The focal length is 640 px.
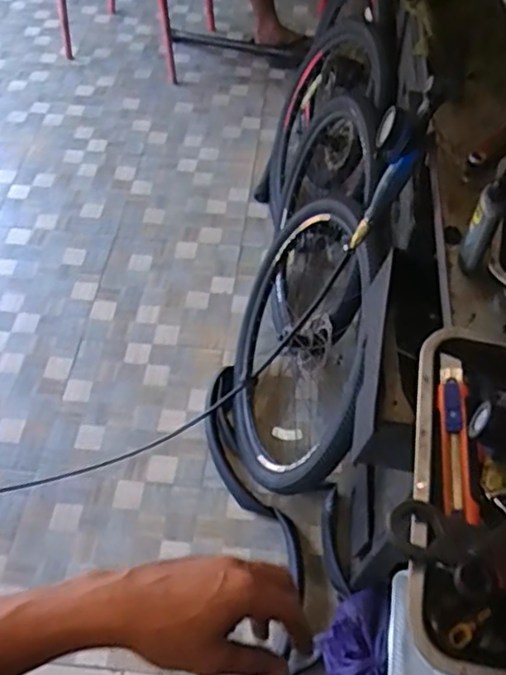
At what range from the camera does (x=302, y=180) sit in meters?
1.850

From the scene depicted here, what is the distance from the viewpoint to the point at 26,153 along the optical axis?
219.9 centimetres

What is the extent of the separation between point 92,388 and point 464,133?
43.62 inches

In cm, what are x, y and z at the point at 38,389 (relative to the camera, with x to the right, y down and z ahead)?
(-54.7, 13.3, 164.3)

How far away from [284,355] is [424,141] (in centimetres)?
69.2

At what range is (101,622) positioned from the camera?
1.333ft

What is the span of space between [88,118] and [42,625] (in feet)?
7.283

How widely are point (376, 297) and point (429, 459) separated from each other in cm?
49.1

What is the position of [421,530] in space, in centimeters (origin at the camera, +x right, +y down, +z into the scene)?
(13.2, 15.2, 49.7)

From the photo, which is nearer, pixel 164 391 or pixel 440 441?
pixel 440 441

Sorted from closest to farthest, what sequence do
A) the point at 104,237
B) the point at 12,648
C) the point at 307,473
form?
the point at 12,648 → the point at 307,473 → the point at 104,237

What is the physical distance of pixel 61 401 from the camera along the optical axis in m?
1.631

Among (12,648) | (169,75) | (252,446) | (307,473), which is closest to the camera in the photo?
(12,648)

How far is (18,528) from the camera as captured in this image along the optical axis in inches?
57.81

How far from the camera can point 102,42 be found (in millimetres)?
2605

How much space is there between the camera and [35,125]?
2.303 metres

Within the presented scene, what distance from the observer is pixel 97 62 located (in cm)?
253.6

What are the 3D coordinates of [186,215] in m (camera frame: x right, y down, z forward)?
(-0.215, -0.396, 2.060)

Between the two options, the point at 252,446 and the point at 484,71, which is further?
the point at 252,446

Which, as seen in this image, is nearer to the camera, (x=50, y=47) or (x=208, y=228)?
(x=208, y=228)

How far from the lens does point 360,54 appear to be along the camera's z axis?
1.856 m

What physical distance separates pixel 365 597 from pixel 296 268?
903 mm

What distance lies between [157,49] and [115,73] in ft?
0.754
